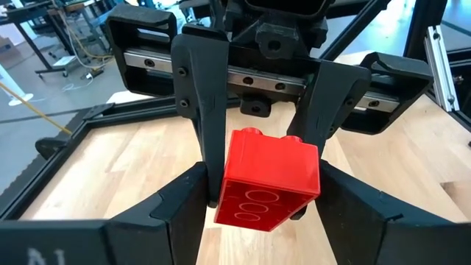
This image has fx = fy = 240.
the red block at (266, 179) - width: 3.5 cm
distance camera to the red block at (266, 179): 8.7 cm
